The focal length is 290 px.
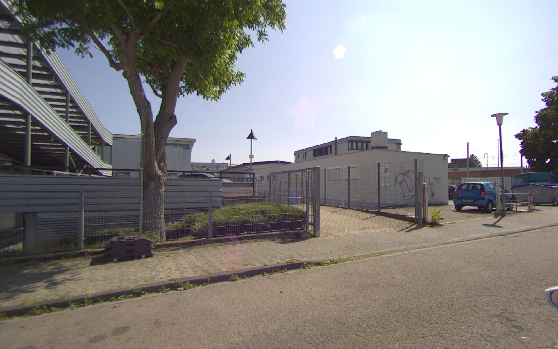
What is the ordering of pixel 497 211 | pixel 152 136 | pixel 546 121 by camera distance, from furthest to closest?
pixel 546 121, pixel 497 211, pixel 152 136

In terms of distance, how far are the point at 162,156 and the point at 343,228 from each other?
5898 mm

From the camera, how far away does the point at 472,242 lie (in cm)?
716

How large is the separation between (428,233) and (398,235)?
108 centimetres

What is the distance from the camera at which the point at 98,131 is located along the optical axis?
24537 millimetres

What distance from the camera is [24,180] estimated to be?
8.57 metres

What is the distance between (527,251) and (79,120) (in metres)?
26.4

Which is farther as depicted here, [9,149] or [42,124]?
[9,149]

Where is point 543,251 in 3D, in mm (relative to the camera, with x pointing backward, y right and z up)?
(-6266, 5736, -1576)

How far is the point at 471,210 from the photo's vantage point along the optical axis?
1363 centimetres

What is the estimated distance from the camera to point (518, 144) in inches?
1164

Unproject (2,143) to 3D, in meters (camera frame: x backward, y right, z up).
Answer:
(-16.14, -15.74, 1.81)

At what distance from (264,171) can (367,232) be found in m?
31.1

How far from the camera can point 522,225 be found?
998 centimetres

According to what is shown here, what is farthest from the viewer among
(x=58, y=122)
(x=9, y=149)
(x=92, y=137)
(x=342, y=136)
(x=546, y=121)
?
(x=342, y=136)

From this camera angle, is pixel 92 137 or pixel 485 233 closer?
pixel 485 233

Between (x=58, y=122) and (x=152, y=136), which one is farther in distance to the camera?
(x=58, y=122)

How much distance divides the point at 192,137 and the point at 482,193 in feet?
179

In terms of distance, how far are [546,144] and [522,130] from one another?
4115 millimetres

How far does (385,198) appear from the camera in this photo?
1790 cm

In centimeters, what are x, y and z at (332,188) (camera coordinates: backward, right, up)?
(-2228, 397, -90)

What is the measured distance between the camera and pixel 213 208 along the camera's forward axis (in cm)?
978

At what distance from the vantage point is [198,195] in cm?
1114
